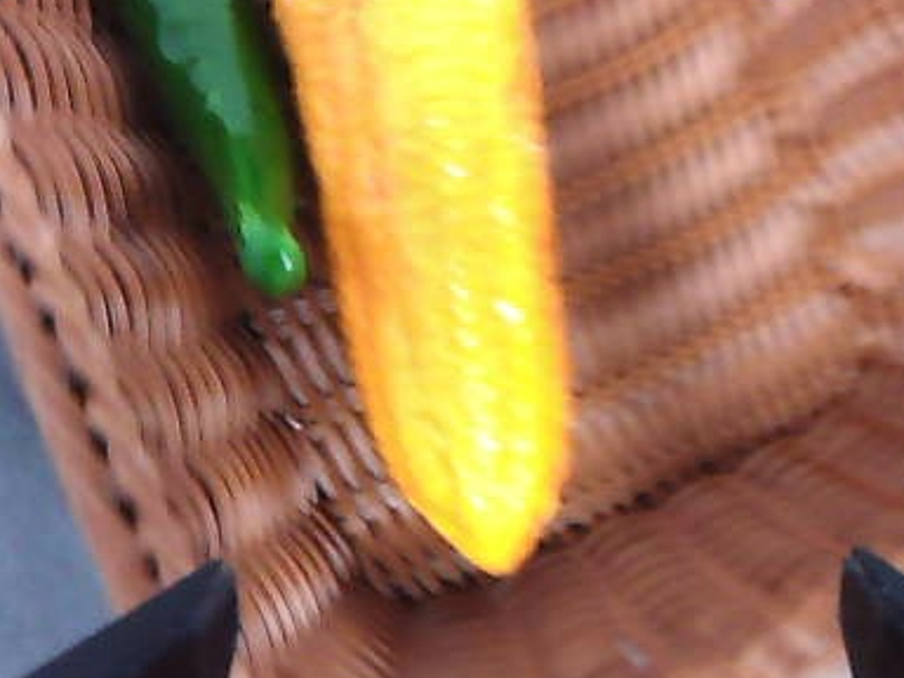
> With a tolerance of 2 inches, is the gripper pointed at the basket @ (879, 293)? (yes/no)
no
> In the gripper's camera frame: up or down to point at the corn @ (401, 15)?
up
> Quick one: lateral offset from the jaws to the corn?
left by 1.0 inches
